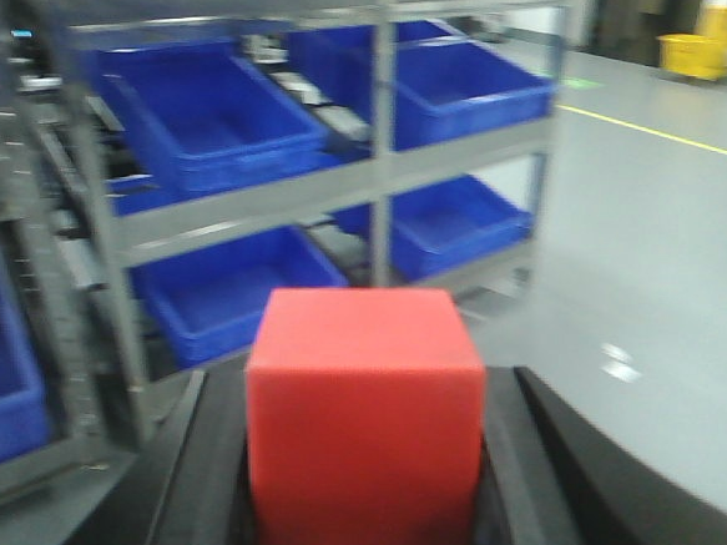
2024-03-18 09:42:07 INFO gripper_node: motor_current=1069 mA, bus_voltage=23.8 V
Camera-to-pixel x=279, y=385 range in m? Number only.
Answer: 0.087
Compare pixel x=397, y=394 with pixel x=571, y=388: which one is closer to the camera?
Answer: pixel x=397, y=394
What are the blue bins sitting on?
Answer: The blue bins are sitting on grey shelves.
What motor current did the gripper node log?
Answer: The gripper node logged a motor current of 1069 mA.
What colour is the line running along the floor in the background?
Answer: Yellow
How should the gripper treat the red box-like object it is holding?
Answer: Grip it evenly from both sides, just firmly enough that it doesn't slip or get crushed.
